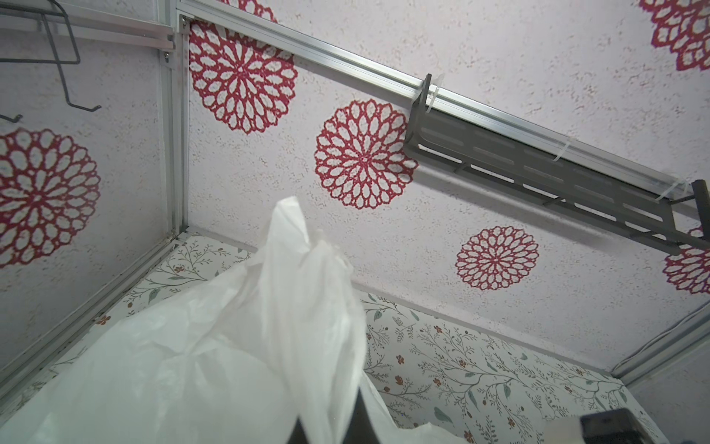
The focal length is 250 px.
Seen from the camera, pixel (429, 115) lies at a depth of 41 cm.
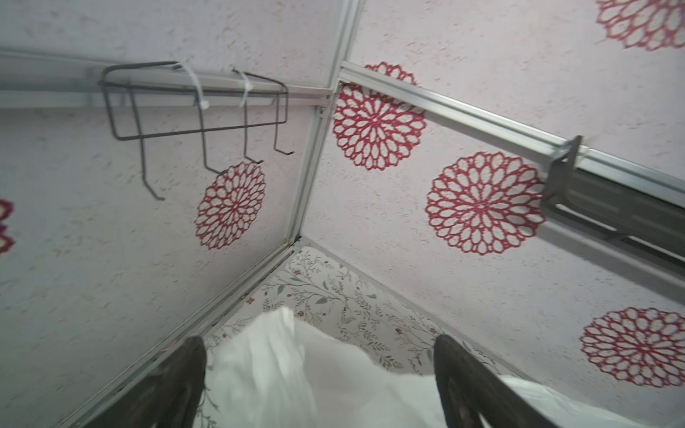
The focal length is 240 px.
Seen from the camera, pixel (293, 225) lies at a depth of 70 cm.
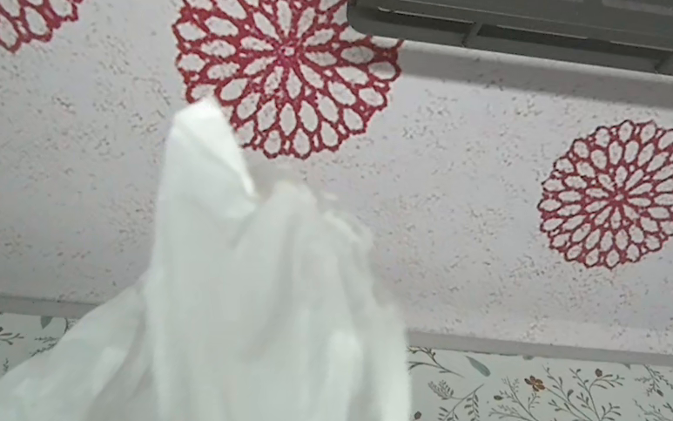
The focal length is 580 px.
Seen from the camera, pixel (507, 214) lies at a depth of 62 cm.
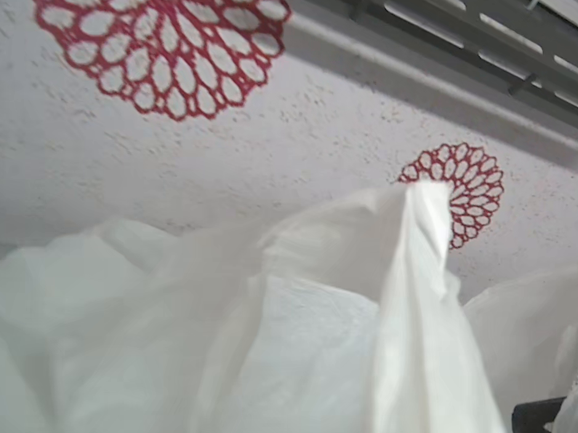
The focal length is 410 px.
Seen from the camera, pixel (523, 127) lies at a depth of 48 cm.
